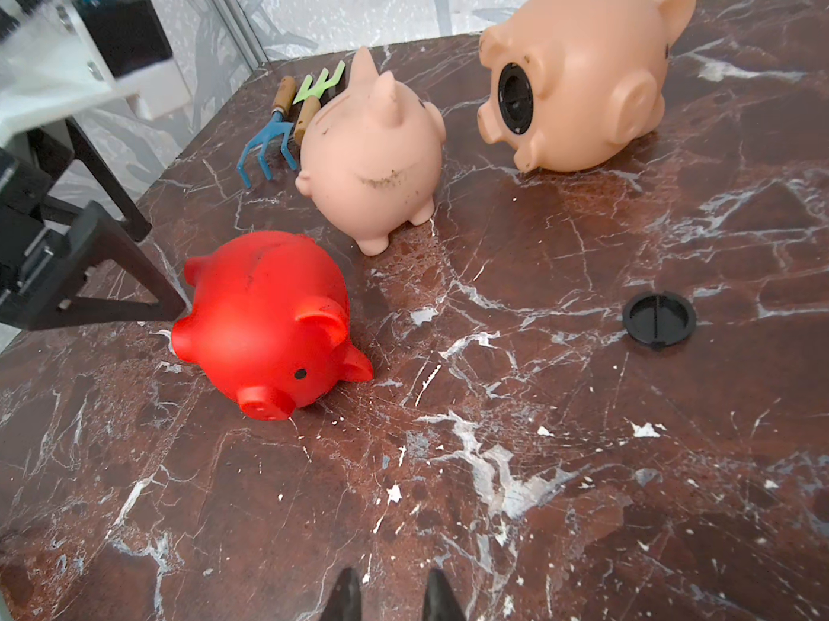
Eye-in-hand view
**Question:** Project the centers of the red piggy bank at column 264, row 331 and the tan piggy bank at column 576, row 57 onto the image's horizontal axis. Which end of the resulting interval, right or left, comes from the tan piggy bank at column 576, row 57? Return JSON.
**Answer:** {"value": "right"}

**Question:** If this photo were flipped horizontally, left to right, would the tan piggy bank at column 576, row 57 be on the left or right side of the red piggy bank at column 264, row 331? Return JSON.
**Answer:** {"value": "left"}

**Question:** If the items were listed from top to bottom as they appear in the image, would the tan piggy bank at column 576, row 57 come before the red piggy bank at column 264, row 331? Return JSON.
**Answer:** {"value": "yes"}

